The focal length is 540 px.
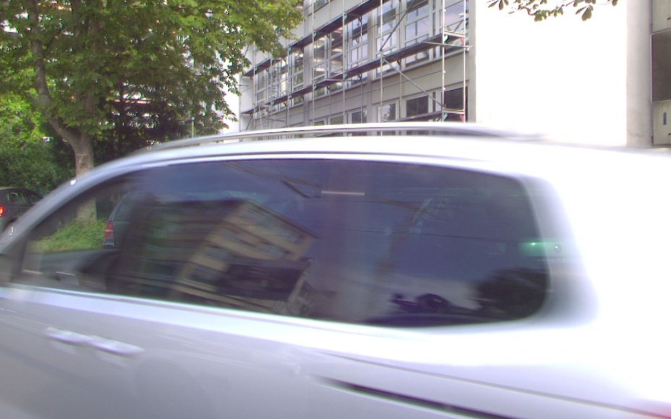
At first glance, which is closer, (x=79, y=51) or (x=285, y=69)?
(x=79, y=51)

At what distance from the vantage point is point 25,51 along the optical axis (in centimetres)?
1546

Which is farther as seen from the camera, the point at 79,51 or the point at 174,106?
the point at 174,106

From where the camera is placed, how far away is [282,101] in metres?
25.5

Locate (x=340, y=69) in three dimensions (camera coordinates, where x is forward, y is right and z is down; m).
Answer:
(21.24, 0.22, -5.40)

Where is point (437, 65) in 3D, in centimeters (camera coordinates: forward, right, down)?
(1561, 303, -410)

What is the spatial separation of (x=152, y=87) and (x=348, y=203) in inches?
777

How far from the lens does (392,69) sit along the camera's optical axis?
18127 mm

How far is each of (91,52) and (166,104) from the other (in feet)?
19.7

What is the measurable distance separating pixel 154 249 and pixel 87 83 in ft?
35.8

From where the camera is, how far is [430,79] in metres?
15.9

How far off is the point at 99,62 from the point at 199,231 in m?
10.1

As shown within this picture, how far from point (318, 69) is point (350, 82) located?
3796 mm

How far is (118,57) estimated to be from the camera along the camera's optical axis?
1528cm

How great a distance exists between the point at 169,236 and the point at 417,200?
2.61 m

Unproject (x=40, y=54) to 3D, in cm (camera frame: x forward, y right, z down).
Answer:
(1303, -695, -352)

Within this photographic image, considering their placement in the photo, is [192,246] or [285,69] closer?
[192,246]

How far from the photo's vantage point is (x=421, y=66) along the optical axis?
16.4 meters

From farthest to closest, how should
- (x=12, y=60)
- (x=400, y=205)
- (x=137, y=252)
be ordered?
(x=12, y=60) → (x=137, y=252) → (x=400, y=205)

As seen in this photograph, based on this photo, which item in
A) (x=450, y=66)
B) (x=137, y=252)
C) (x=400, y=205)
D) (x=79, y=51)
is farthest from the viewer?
(x=450, y=66)

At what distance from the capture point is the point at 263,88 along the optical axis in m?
30.5

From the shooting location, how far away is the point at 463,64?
47.8 feet

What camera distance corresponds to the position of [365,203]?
61.4 inches
